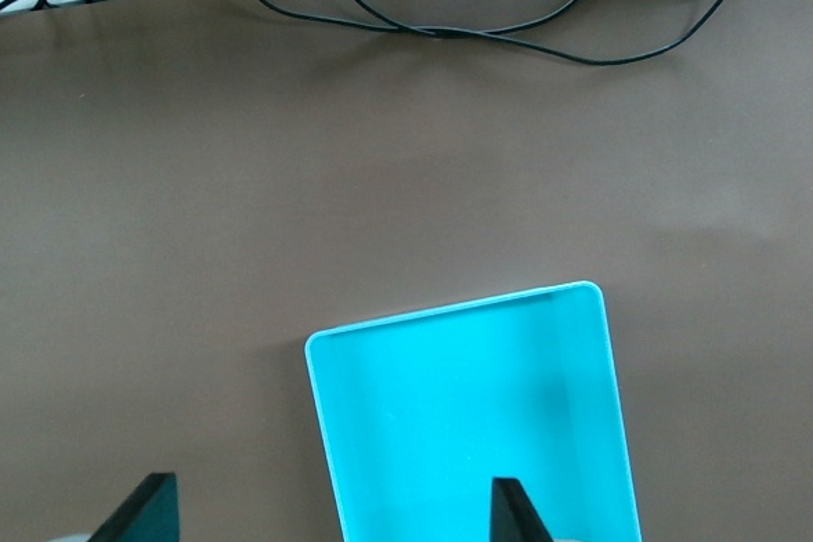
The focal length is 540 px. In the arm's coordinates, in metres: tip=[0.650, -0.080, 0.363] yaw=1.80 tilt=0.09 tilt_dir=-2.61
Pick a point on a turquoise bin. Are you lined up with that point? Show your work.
Turquoise bin: pixel (440, 401)
Spot straight below the gripper: (369, 343)
Error right in the image ≈ 0.068 m
Error up in the image ≈ -0.059 m
Image right, in the arm's axes = (cos(yaw), sin(yaw)) = (cos(1.80), sin(1.80)) = (-0.227, 0.974)
Image up, in the arm's axes = (-sin(yaw), cos(yaw)) = (-0.974, -0.227)
Move = error right · image right + error up · image up = 0.068 · (-0.227, 0.974) + (-0.059) · (-0.974, -0.227) = (0.042, 0.080) m
New position = tip + move = (0.650, -0.080) + (0.042, 0.080) = (0.692, 0.000) m
Distance to move = √(0.042² + 0.080²) = 0.090 m
Lined up (within 0.02 m)? 0.090 ≥ 0.02, so no
